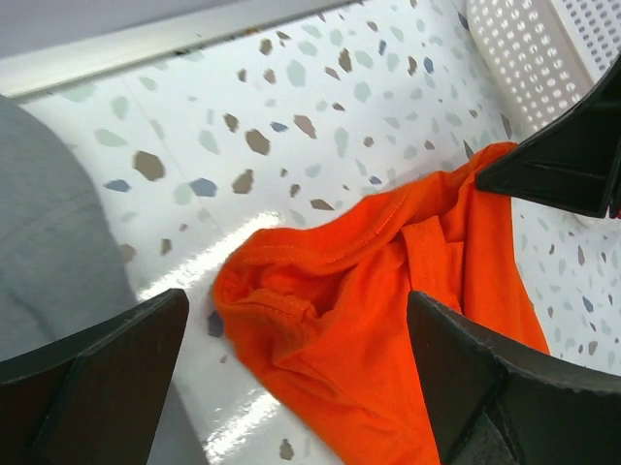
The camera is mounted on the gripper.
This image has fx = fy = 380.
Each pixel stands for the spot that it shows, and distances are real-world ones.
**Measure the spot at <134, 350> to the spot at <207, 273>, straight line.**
11.8 centimetres

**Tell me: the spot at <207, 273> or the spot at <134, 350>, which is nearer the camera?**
the spot at <134, 350>

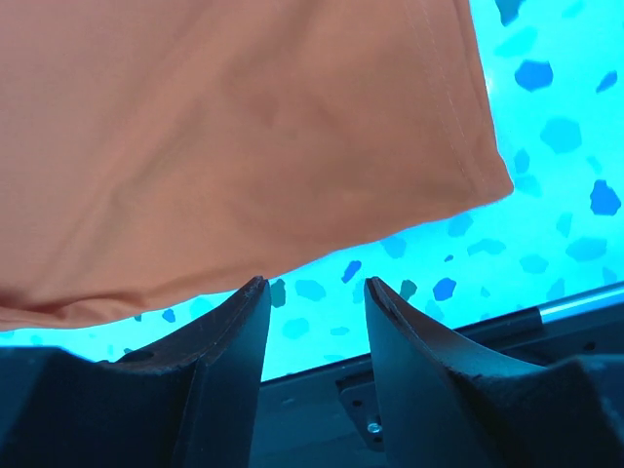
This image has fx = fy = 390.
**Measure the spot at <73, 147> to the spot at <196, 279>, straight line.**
9.2 centimetres

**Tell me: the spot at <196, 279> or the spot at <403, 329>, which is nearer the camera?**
the spot at <403, 329>

